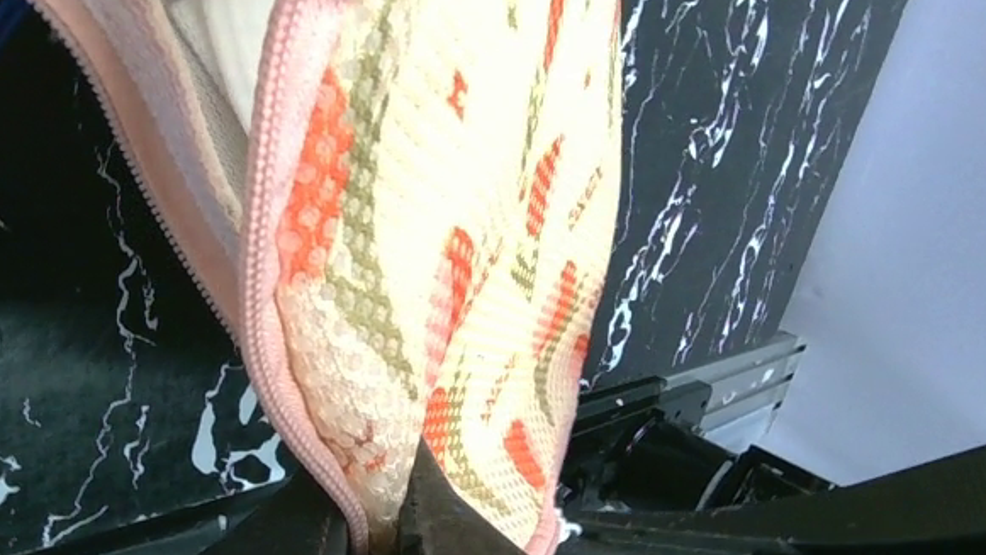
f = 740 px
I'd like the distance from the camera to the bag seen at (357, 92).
The estimated depth of the bag from the camera is 3.7 inches.
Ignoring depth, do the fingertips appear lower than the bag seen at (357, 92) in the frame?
Yes.
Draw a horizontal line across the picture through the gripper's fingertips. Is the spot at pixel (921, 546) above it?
No.
